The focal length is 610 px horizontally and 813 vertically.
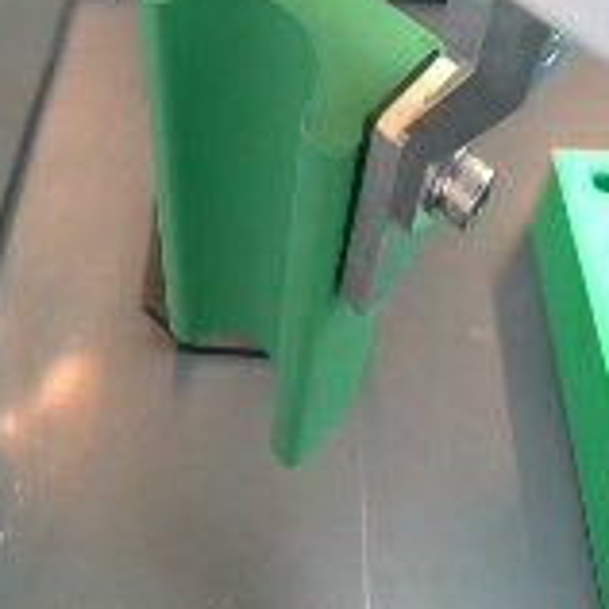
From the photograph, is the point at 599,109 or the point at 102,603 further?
the point at 599,109

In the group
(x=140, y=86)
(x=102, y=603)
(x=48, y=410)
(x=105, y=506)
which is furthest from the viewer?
(x=140, y=86)

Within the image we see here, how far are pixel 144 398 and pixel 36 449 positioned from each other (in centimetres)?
6.6

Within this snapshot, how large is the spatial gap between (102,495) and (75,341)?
83 millimetres

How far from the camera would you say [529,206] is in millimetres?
446

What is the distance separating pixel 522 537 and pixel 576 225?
0.457 ft

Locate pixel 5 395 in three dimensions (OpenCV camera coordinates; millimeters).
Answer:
(-183, 42, 352)

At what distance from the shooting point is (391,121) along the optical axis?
11.2 cm

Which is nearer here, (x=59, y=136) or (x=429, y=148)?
(x=429, y=148)

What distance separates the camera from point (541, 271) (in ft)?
1.349

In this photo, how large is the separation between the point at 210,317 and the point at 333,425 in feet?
0.563

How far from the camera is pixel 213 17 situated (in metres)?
0.136

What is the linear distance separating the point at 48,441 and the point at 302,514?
0.151 m

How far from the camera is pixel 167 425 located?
0.351m

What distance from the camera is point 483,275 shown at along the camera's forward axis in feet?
1.364

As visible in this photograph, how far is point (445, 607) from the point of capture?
12.55 inches

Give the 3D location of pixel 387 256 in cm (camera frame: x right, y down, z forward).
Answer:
(1.7, -0.8, 13.1)

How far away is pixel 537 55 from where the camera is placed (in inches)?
3.72

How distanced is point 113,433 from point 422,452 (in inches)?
7.04

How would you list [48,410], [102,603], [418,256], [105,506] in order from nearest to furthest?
[102,603] → [105,506] → [48,410] → [418,256]

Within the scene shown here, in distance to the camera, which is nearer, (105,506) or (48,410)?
(105,506)

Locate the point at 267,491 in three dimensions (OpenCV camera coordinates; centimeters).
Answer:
(-2.1, 7.8, 33.9)

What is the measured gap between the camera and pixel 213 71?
147mm
